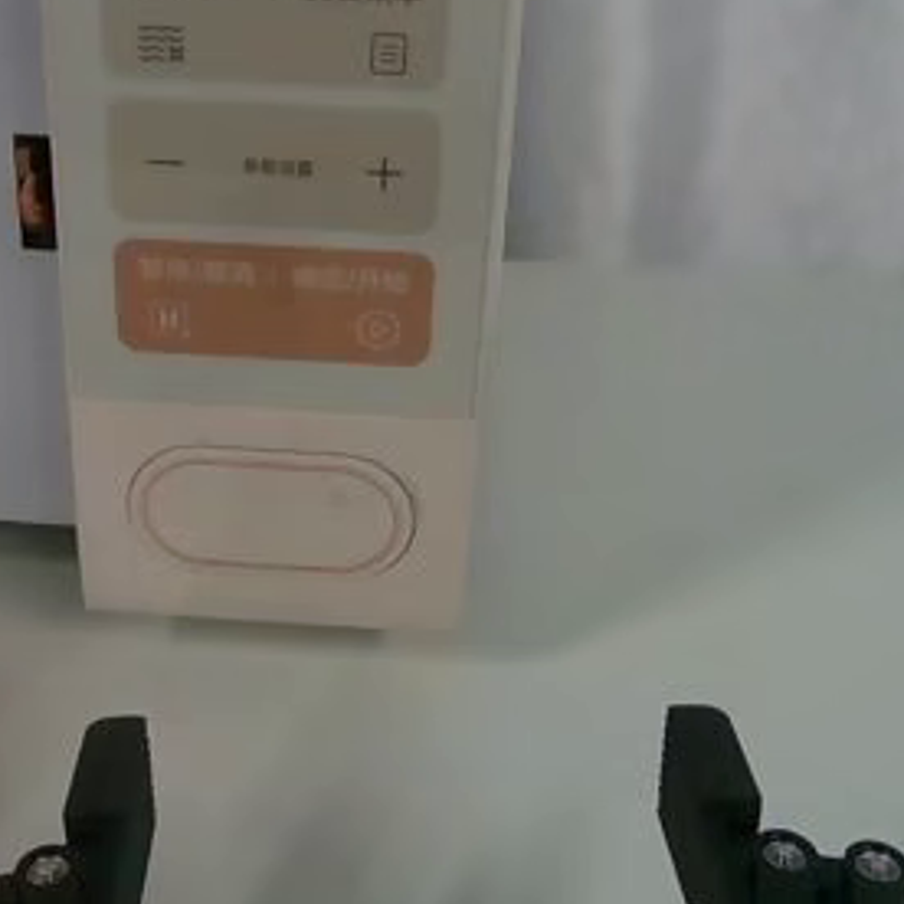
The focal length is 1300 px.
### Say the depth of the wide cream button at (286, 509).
The depth is 259 millimetres.

